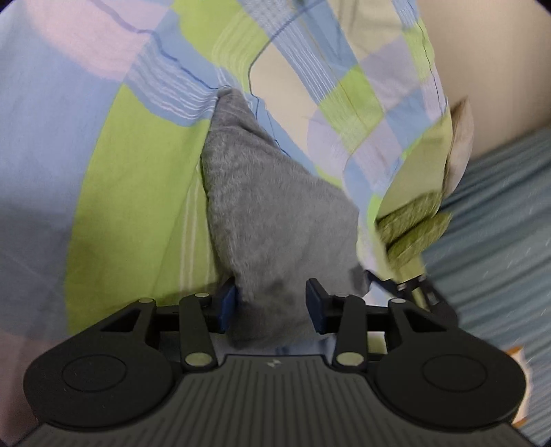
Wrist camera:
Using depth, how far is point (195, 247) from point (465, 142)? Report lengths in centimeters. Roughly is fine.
139
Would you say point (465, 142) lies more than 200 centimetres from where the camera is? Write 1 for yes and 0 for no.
0
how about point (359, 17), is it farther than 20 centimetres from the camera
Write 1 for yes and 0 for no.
1
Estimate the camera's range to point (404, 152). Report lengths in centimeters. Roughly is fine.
67
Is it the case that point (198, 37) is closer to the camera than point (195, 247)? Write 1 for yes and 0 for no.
0
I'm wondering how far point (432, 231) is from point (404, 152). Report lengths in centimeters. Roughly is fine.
54
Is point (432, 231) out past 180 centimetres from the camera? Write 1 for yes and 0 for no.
0
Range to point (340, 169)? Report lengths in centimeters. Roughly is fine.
56
